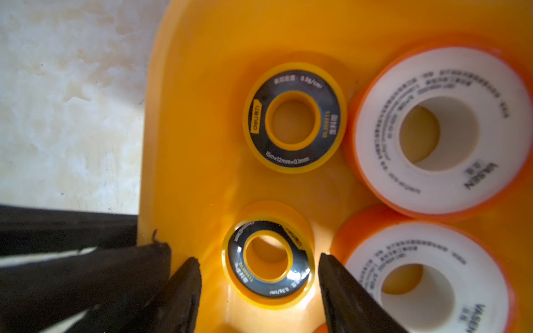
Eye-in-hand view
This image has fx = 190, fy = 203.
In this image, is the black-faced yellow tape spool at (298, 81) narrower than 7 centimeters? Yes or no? yes
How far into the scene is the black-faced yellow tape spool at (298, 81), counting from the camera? approx. 103 millimeters
